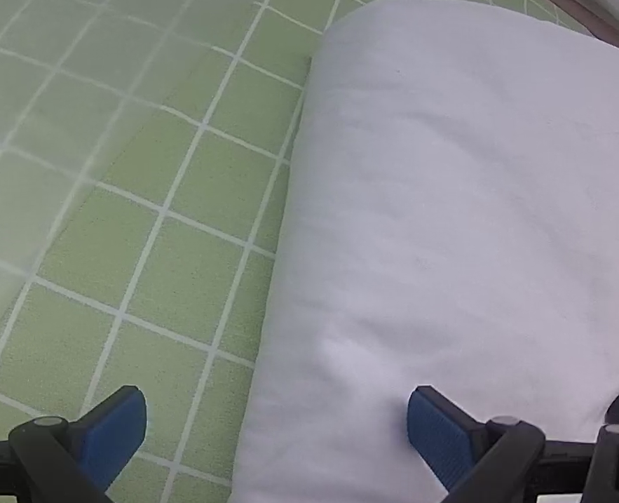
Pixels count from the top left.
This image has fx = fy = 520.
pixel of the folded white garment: (474, 211)
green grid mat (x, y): (167, 270)
